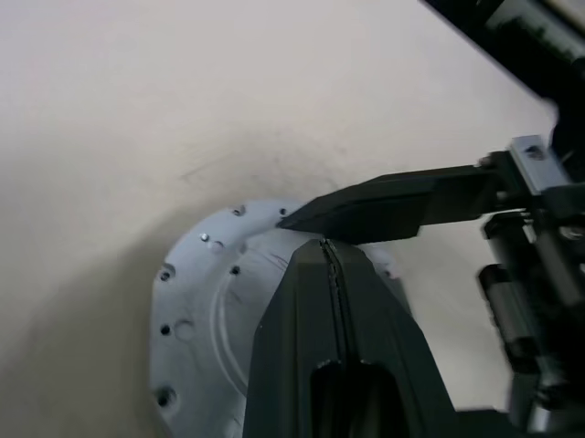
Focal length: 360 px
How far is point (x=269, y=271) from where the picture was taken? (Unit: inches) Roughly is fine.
5 inches.
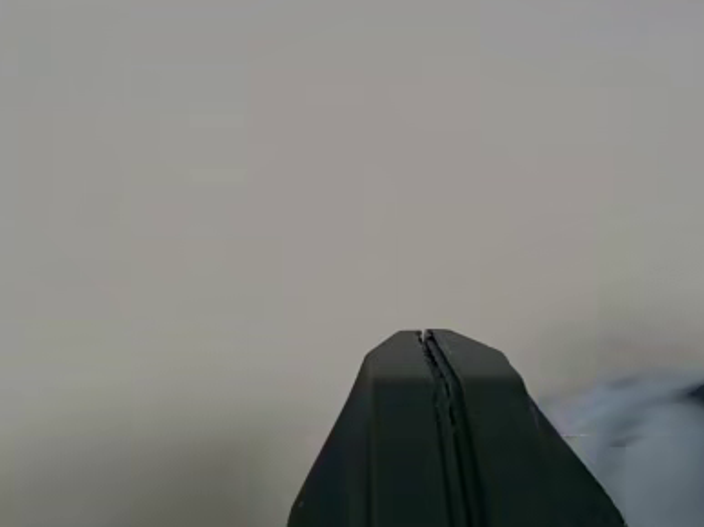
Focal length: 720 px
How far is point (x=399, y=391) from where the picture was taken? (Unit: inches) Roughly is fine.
3 inches.
